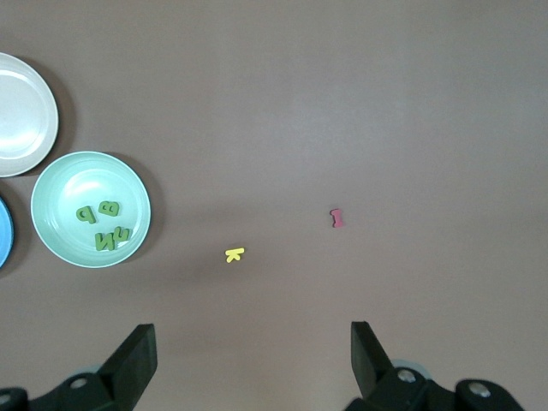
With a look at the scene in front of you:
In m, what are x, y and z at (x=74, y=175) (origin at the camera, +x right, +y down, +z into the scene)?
(-0.343, -0.054, 0.562)

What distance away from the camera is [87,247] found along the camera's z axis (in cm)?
57.7

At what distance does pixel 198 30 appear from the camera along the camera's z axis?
548mm

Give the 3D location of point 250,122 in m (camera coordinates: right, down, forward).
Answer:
(-0.043, -0.145, 0.570)

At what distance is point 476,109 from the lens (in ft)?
1.91

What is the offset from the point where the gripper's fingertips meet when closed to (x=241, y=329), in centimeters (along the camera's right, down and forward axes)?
(-5.2, 16.8, 45.2)

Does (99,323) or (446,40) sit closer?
(446,40)

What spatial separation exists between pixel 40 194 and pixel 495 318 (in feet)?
2.80

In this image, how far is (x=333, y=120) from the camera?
57.5 centimetres

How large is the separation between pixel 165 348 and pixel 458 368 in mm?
567

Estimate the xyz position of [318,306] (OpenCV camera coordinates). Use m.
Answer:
(0.080, 0.186, 0.616)

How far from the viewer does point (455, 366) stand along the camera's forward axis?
64.3 centimetres

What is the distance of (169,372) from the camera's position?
621mm

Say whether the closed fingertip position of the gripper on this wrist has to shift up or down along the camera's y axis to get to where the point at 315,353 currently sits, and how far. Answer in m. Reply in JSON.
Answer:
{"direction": "down", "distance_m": 0.219}

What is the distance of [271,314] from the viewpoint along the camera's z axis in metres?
0.61

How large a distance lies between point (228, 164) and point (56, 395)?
496 millimetres

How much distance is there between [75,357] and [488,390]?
711 millimetres

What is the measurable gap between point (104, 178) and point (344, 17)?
491mm

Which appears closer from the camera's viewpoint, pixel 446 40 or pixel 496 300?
pixel 446 40

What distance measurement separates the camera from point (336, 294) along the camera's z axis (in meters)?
0.61

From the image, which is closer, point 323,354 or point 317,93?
point 317,93

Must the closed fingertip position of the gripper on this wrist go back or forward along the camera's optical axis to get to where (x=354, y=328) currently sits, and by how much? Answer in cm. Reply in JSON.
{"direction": "back", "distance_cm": 2.2}

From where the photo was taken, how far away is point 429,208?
1.972ft

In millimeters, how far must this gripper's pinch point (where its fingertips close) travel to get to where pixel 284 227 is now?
433

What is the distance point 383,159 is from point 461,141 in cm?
14.6
